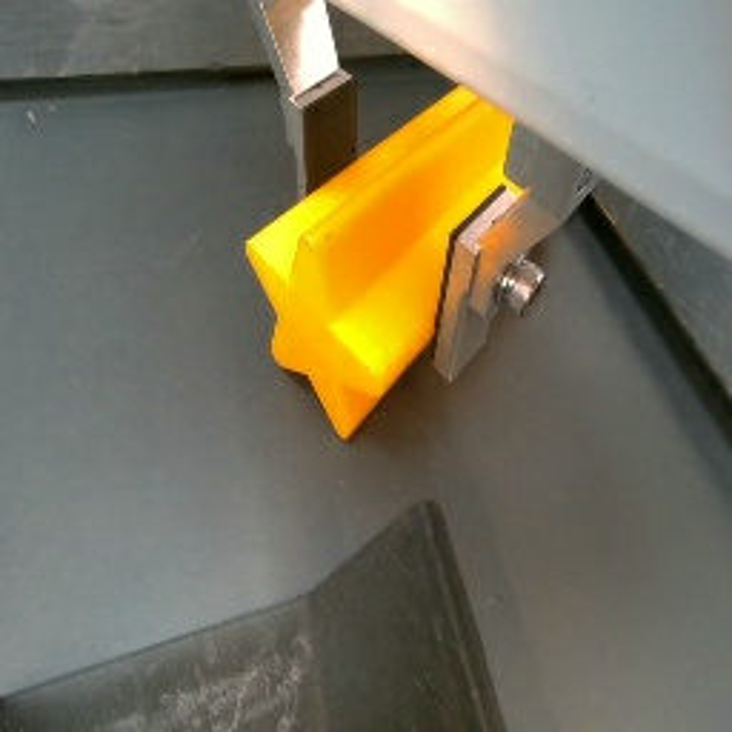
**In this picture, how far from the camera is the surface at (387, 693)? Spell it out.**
Four inches

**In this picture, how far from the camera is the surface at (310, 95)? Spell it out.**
Five inches

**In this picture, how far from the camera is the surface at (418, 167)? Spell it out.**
Five inches

